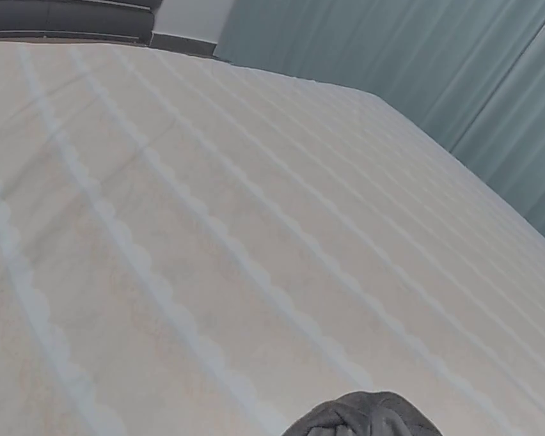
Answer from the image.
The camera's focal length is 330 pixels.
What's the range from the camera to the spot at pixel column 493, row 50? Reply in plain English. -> The camera is separated from the spot at pixel column 493, row 50 by 1.057 m.
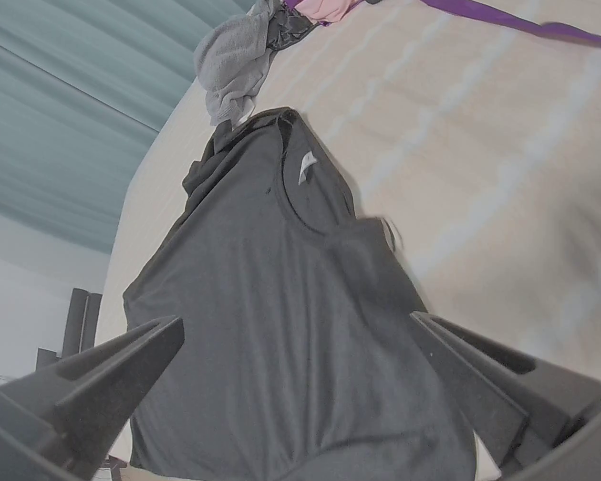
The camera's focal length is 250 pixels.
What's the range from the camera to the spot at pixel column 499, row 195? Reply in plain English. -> The camera is separated from the spot at pixel column 499, row 195 by 0.122 m.
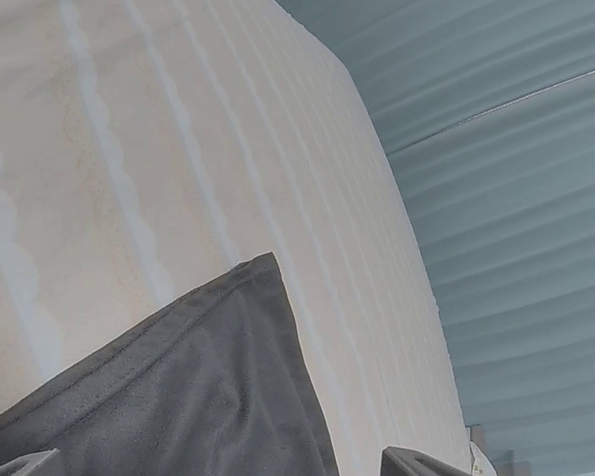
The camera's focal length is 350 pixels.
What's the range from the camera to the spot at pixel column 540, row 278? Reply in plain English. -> The camera is separated from the spot at pixel column 540, row 278 by 1.316 m.
